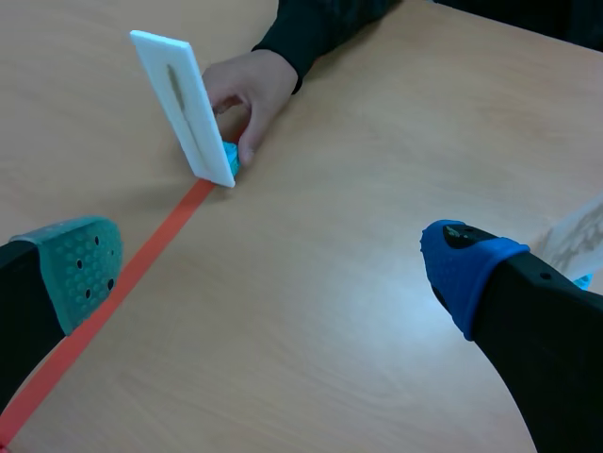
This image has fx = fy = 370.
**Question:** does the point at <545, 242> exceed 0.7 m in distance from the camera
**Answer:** No.

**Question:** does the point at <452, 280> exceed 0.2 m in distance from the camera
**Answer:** No.

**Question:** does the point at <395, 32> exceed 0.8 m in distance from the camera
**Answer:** No.

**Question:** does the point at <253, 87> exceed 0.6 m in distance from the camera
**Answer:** No.

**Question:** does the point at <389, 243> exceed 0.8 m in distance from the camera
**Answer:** No.

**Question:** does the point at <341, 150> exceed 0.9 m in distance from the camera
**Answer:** No.

